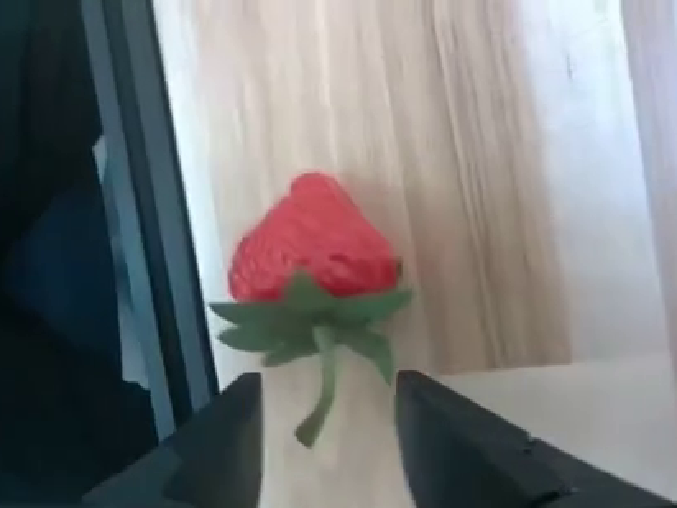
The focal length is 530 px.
In your own frame, how far and which ways do you need to move to touch the red strawberry seen at 313,247? A rough figure will do.
Answer: 5 mm to the left / 33 mm up / 12 mm back
